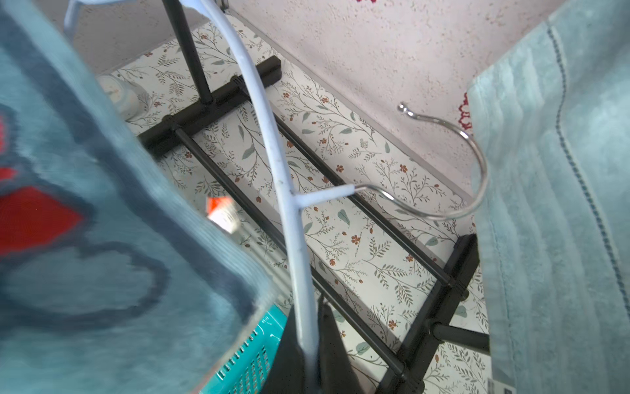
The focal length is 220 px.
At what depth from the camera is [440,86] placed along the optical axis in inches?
16.34

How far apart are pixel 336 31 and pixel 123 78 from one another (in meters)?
0.479

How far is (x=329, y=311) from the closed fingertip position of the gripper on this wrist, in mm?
12

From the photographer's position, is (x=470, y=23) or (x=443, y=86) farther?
(x=443, y=86)

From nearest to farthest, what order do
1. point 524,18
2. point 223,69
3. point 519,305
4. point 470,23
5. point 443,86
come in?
1. point 519,305
2. point 524,18
3. point 470,23
4. point 443,86
5. point 223,69

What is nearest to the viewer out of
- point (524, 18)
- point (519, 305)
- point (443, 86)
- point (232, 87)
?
point (519, 305)

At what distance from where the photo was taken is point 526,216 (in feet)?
0.517

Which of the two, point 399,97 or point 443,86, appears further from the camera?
point 399,97

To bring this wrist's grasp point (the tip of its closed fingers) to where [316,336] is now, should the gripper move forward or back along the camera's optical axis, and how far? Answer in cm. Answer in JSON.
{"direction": "back", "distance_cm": 2.3}

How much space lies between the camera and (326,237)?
1.367 ft

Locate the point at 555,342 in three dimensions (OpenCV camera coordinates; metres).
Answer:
(0.151, 0.087, 0.137)

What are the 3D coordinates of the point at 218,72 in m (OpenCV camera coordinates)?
(-0.227, -0.270, 0.527)

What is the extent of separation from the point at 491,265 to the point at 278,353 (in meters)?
0.189

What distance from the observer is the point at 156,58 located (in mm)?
516

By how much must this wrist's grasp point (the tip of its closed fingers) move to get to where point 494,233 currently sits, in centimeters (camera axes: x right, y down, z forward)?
(14.6, -2.0, 8.1)

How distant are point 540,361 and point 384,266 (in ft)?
0.889

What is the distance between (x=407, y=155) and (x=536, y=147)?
380 mm

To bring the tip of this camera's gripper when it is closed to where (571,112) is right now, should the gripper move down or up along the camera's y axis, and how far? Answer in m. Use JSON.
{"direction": "up", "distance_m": 0.095}

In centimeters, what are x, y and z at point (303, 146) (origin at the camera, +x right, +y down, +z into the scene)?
(-1.9, -8.8, 44.8)

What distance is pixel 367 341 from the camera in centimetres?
33.8

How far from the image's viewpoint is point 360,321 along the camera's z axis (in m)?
0.342

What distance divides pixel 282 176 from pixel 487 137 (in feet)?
0.638

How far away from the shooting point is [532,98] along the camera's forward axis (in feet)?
0.521

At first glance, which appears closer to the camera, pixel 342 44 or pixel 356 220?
pixel 356 220

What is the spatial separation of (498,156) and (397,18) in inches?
13.17

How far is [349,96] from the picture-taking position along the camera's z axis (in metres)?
0.566

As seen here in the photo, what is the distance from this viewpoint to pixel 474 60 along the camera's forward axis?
1.172 ft
